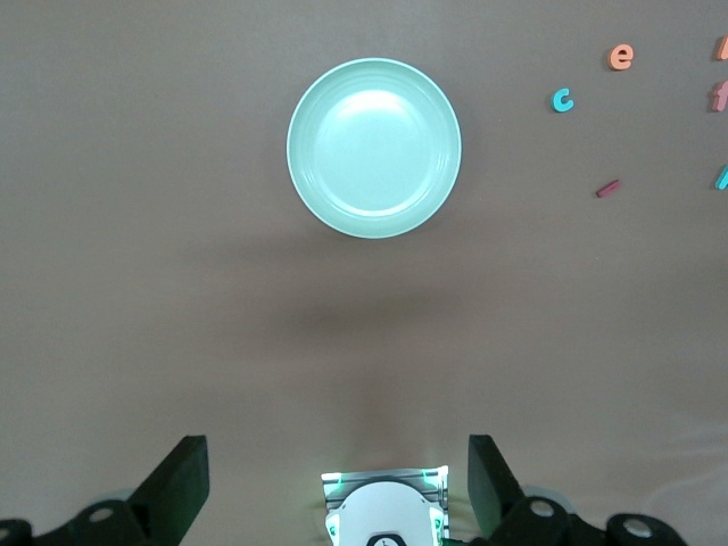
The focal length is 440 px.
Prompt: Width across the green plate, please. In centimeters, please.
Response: 19.8 cm

